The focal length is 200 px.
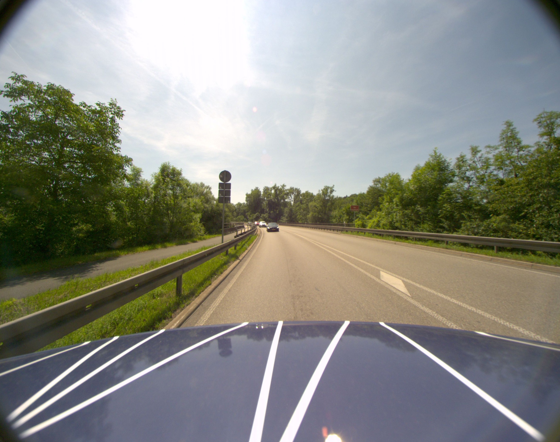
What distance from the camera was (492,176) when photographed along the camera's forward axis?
11465 millimetres

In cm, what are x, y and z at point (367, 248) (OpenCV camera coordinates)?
(482, 145, 1100)

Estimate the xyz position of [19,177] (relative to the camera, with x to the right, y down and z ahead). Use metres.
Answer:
(-7.86, -1.39, 5.92)

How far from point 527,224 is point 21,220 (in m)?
20.0

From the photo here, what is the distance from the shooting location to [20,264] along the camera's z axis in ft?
22.4

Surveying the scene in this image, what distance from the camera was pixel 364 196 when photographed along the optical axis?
44.7 meters

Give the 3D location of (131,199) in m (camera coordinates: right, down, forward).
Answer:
(-7.78, -1.25, 10.20)

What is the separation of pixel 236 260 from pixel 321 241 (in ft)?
29.1

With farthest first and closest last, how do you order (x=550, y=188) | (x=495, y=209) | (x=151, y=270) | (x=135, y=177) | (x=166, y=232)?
(x=166, y=232) → (x=135, y=177) → (x=495, y=209) → (x=550, y=188) → (x=151, y=270)

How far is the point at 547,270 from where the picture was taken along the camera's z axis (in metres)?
5.41

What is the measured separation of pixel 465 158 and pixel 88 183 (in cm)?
2208

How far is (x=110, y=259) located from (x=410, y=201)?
19.5 meters

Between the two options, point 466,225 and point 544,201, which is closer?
point 544,201

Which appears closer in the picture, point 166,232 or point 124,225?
point 124,225

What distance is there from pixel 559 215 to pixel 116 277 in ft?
49.8

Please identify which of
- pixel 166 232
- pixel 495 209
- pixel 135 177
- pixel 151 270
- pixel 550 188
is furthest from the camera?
pixel 166 232

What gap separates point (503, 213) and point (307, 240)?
11.3 meters

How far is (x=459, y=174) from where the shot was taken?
1378 cm

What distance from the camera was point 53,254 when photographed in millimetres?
8516

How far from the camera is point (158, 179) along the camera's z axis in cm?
1250

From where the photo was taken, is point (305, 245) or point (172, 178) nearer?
point (305, 245)

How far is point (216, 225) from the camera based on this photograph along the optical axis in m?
49.5

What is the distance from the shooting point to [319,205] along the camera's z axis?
49.8m
